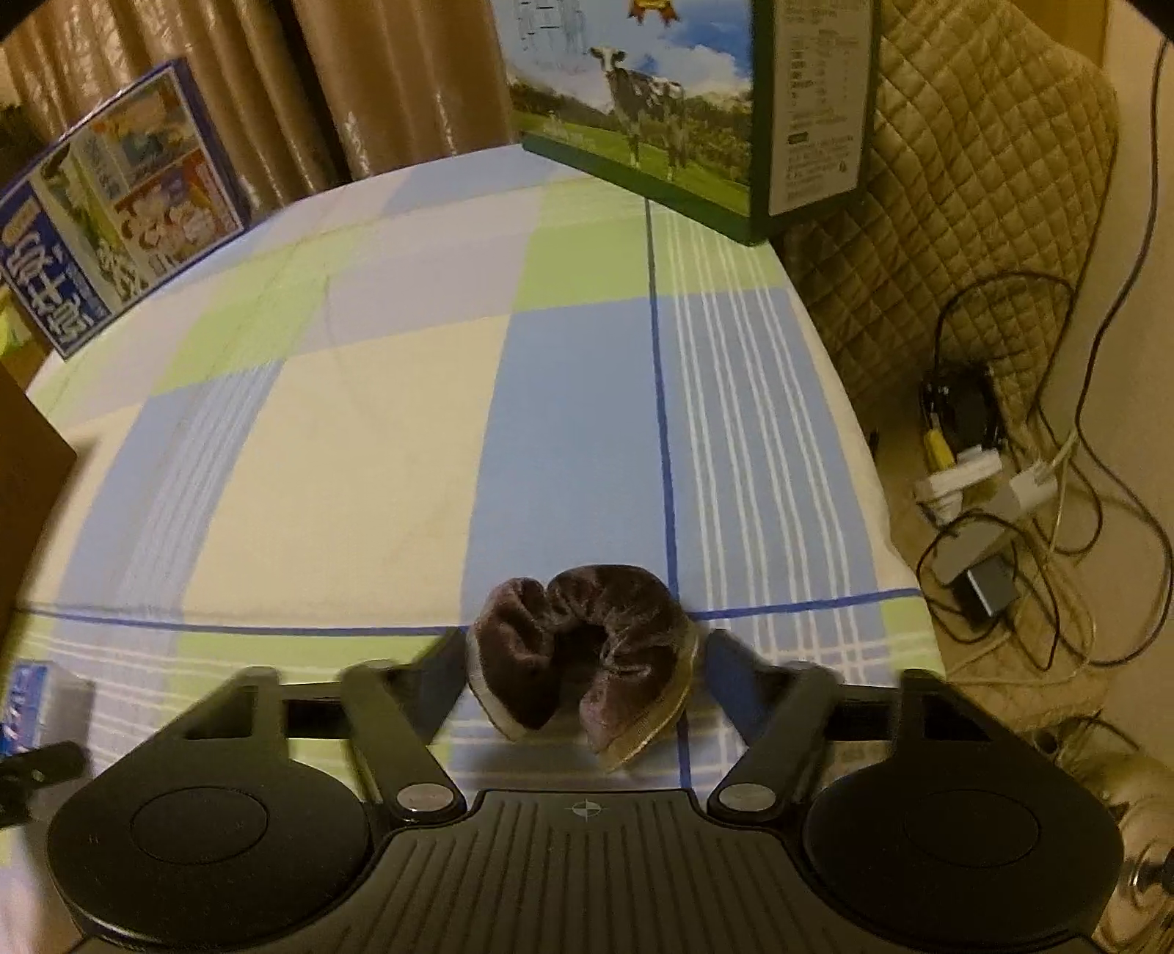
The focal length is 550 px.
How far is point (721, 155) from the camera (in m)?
0.25
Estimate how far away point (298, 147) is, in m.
1.03
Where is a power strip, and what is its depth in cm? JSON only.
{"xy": [1029, 488], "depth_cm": 35.1}
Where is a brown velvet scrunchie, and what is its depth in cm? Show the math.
Pixel: (617, 621)
Opposite edges: (475, 621), (688, 690)
Apparent size = sqrt((688 - 475)^2 + (690 - 621)^2) = 224 px
Actual size: about 5.4 cm
Distance from the camera = focal length * actual size / apparent size = 550 * 5.4 / 224 = 13.3 cm
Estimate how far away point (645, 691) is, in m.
0.12
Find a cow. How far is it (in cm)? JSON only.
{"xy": [642, 97], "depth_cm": 26.4}
